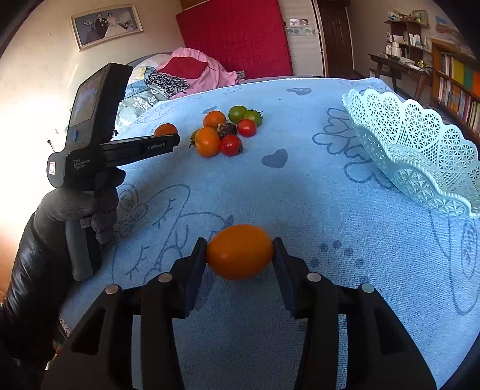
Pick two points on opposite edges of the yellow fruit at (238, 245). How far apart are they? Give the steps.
Physical size ≈ 3.5 cm
Edges: (234, 225), (245, 279)
Size in pixels = √((245 − 234)² + (279 − 225)²) = 55 px
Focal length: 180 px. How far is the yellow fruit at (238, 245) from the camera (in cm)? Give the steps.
Distance = focal length × physical size ÷ size in pixels = 180 × 3.5 ÷ 55 = 11.5 cm
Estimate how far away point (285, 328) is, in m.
0.097
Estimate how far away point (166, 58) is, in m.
1.682
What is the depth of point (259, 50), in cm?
226.6
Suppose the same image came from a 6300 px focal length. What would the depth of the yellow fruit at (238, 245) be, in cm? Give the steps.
Distance = focal length × physical size ÷ size in pixels = 6300 × 3.5 ÷ 55 = 400.9 cm
